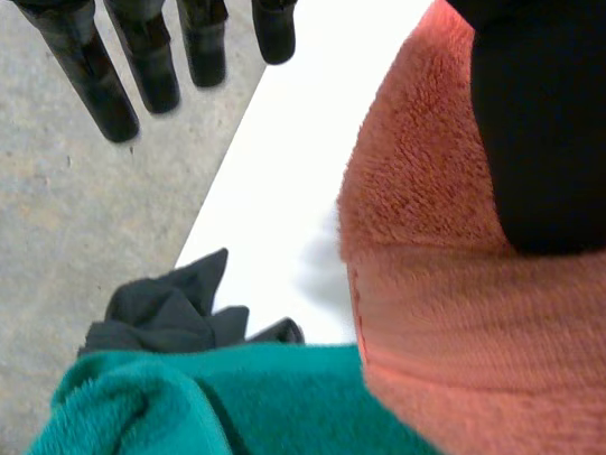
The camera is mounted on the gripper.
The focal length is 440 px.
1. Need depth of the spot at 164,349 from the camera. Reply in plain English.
Looks like 10.6 inches.
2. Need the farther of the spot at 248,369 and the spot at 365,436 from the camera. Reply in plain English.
The spot at 248,369 sits farther back.
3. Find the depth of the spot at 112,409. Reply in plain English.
It's roughly 6.9 inches from the lens.
